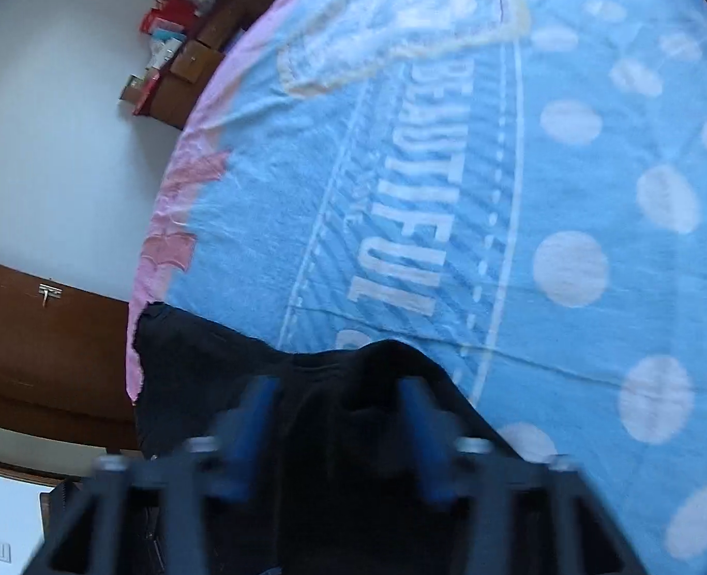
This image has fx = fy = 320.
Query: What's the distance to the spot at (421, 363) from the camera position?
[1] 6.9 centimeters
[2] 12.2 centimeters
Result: 2
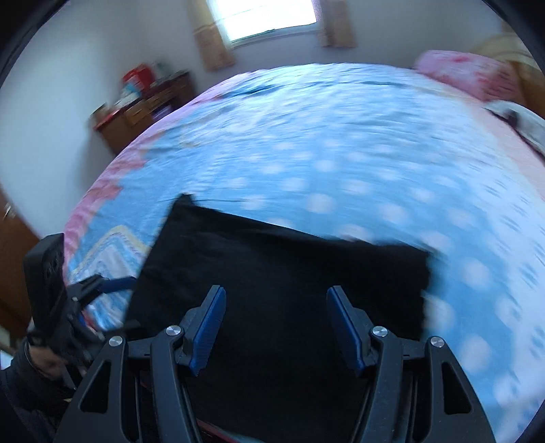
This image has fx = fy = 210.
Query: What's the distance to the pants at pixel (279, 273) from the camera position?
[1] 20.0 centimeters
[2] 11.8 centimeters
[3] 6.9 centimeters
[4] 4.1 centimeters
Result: 1
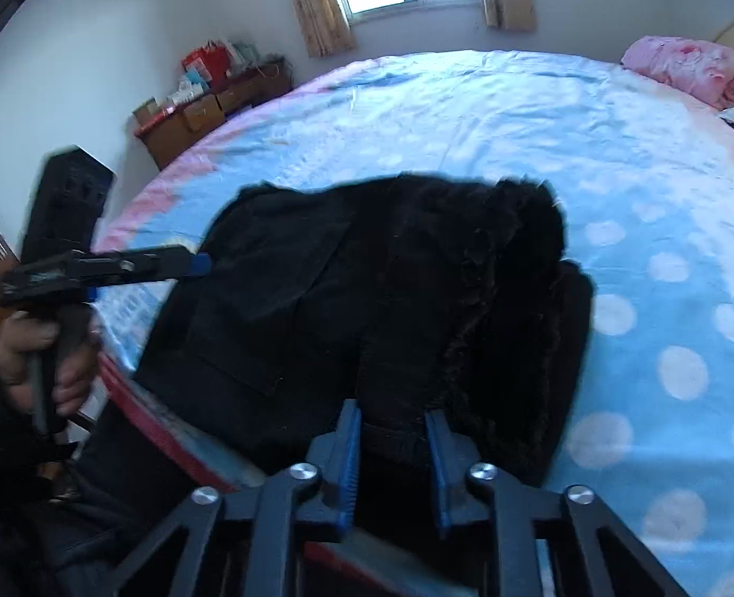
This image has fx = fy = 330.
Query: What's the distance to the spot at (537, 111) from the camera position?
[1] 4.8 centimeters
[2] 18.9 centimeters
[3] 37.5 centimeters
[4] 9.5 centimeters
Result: 3
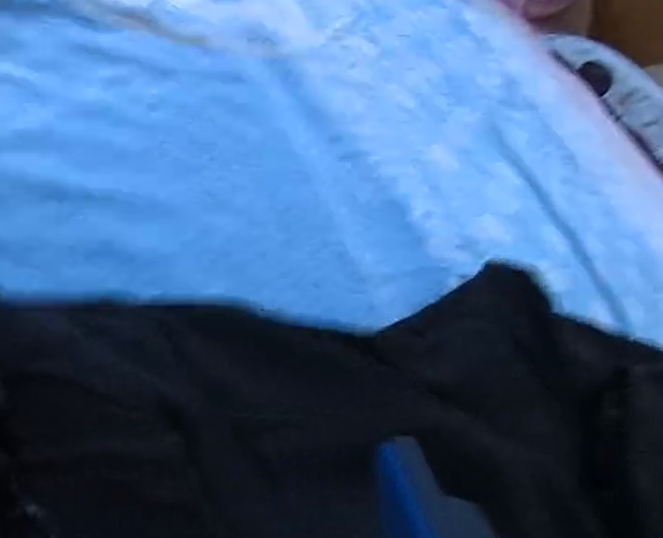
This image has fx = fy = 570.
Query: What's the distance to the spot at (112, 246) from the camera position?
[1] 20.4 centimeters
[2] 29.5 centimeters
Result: 1
